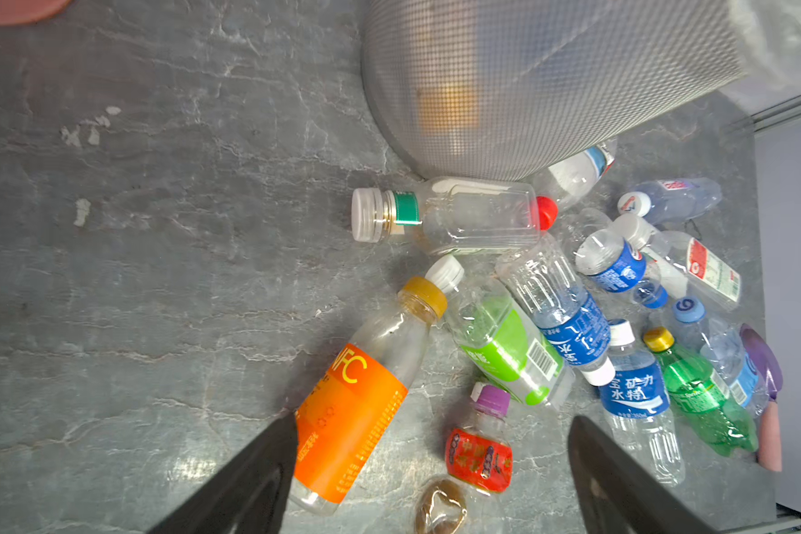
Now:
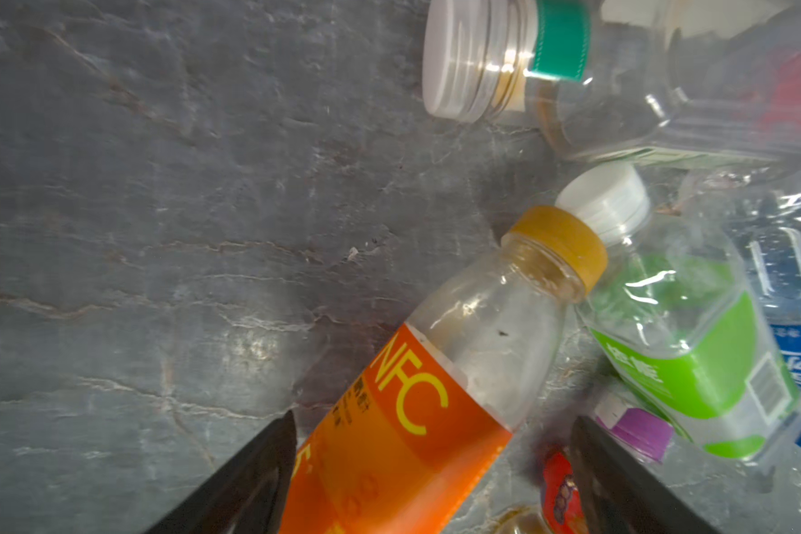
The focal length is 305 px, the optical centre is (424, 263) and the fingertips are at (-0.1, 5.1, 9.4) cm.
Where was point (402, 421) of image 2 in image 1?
[345, 379]
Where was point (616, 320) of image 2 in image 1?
[460, 332]
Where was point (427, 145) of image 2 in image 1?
[356, 253]
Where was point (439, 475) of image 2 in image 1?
[367, 403]
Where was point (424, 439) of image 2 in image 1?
[356, 384]
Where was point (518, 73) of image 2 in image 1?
[391, 221]
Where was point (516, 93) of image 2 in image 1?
[392, 229]
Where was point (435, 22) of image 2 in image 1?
[354, 205]
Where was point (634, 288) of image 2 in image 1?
[462, 313]
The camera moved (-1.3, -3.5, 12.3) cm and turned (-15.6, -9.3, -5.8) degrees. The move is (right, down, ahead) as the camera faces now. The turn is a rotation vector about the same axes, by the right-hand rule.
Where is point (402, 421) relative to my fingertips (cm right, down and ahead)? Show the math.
Same point in image 1: (345, 379)
Lens distortion: small
Corrected for the turn = (345, 379) rotated by (15.6, 9.3, 5.8) degrees = (393, 284)
Parallax in y = 284 - 421 = -137 px
Pixels from centre = 284 - 263 = 21 px
Depth = (focal length * move down - pixels from centre * move ahead) / parallax = (305 * (-3.5) - 21 * 12.3) / (-137) = (-1067.5 - 258.3) / (-137) = -1325.8 / (-137) = 9.7 cm
Right of the camera ≈ -0.7 cm
Down from the camera ≈ 4.7 cm
From the fingertips = (right, down, depth) - fingertips = (-0.7, 4.7, 9.7) - (-0.1, 5.1, 9.4) = (-0.6, -0.4, 0.3) cm
Between the fingers? yes
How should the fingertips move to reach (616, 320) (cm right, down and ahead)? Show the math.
Same point in image 1: (460, 332)
Lens distortion: small
Corrected for the turn = (460, 332) rotated by (15.6, 9.3, 5.8) degrees = (507, 254)
Parallax in x = 507 - 616 = -109 px
Pixels from centre = 507 - 424 = 83 px
Depth = (focal length * move right - pixels from centre * move ahead) / parallax = (305 * (-1.3) - 83 * 12.3) / (-109) = (-396.5 - 1020.9) / (-109) = -1417.4 / (-109) = 13.0 cm
Right of the camera = (x - centre x) * depth / focal length = (616 - 424) * 13.0 / 305 = 8.2 cm
Down from the camera = (y - centre y) * depth / focal length = (320 - 263) * 13.0 / 305 = 2.4 cm
From the fingertips = (right, down, depth) - fingertips = (8.2, 2.4, 13.0) - (-0.1, 5.1, 9.4) = (8.3, -2.7, 3.6) cm
Between the fingers? no
